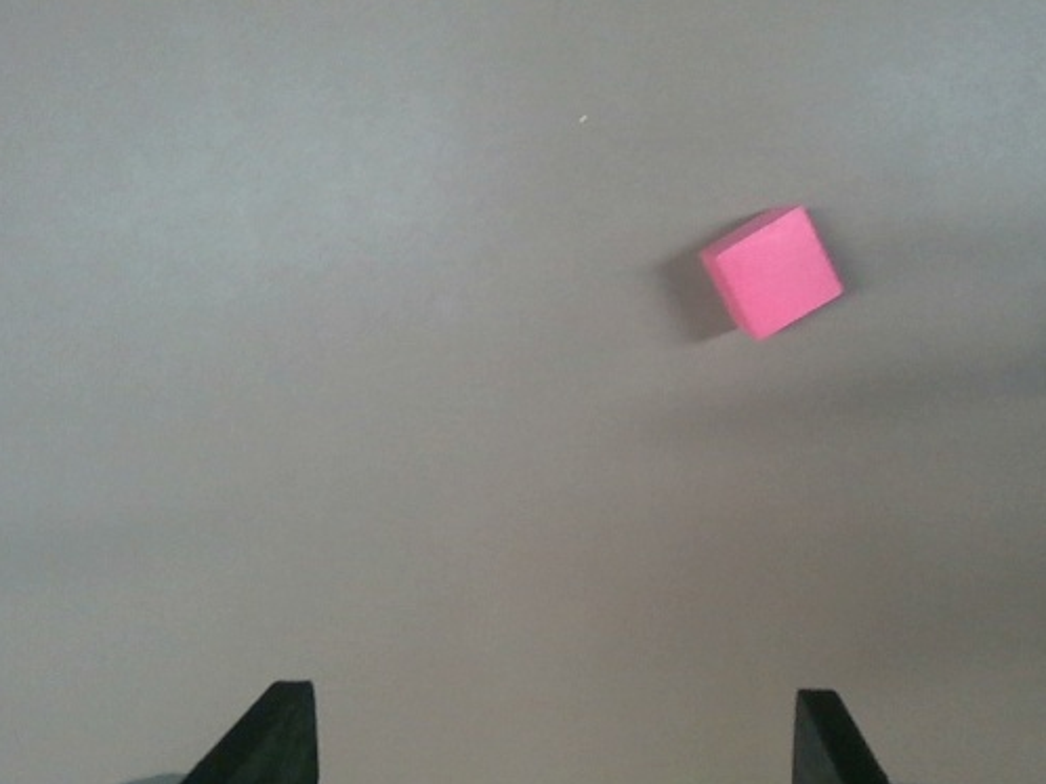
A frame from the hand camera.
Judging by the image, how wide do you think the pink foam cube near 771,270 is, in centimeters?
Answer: 6.6 cm
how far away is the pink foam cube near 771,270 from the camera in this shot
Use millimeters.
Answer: 489 mm
